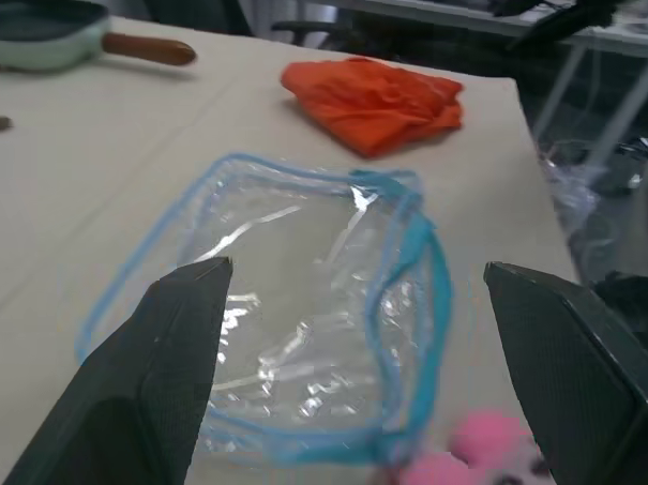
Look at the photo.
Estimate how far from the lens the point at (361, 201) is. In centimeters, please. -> Maybe 38.1cm.
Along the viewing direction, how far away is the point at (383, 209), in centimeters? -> The depth is 37.3cm.
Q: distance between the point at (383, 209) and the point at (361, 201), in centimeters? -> 2.2cm or so.
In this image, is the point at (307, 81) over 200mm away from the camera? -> yes
